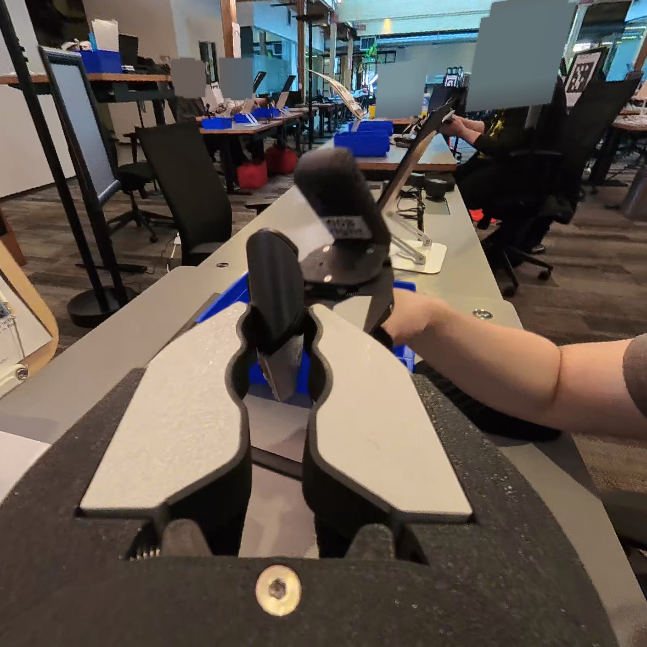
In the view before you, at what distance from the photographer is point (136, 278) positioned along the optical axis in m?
2.43

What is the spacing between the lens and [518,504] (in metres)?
0.07

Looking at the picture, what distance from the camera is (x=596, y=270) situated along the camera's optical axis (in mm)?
2715

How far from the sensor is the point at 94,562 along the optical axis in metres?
0.05

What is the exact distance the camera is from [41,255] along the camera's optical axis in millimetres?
2764

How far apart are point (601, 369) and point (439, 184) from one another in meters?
1.38

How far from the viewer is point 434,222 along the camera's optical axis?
4.413ft

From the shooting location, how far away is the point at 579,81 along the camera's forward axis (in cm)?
246.7

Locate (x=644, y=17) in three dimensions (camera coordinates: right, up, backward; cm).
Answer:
(423.4, 410.8, -562.3)

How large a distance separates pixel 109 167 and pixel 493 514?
1.16 metres

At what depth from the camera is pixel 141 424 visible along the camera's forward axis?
0.07 meters

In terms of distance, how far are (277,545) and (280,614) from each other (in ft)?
1.15

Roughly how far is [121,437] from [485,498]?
0.229ft

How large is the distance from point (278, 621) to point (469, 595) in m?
0.03

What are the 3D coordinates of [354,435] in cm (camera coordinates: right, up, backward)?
(0.6, -2.3, -7.8)

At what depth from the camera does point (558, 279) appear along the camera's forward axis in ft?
8.45

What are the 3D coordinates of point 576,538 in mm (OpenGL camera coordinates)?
(238, -208, -383)

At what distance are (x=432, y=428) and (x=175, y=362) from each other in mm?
64
